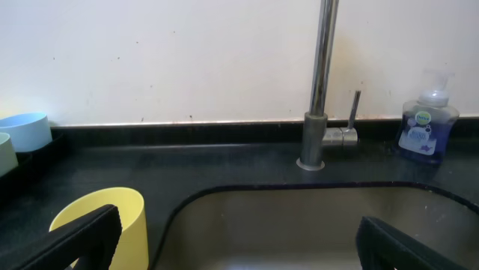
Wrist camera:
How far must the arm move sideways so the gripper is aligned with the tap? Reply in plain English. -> About 12.4 centimeters right, I think.
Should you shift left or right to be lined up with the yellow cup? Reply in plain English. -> Pretty sure it's left.
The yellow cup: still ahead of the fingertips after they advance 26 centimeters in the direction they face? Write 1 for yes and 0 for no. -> 0
